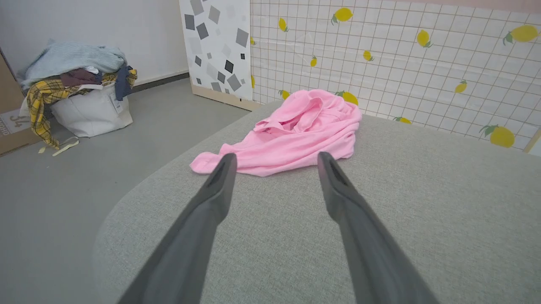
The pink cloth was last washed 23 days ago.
Which is the more faraway one, point 127,55 or the garment located at 291,135?
Of the pair point 127,55 and the garment located at 291,135, the one farther out is point 127,55.

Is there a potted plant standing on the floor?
No, there isn't.

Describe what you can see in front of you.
A crumpled pink cloth lies on a grey surface beyond the two dark gripper fingers. Behind it are panels with a yellow lemon pattern on a white grid and a panel with grey squares. To the left, a pile of clothes sits on a white container on a grey floor, beside a cardboard box.

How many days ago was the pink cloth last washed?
The pink cloth was last washed 23 days ago.

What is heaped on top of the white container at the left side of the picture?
A pile of clothes.

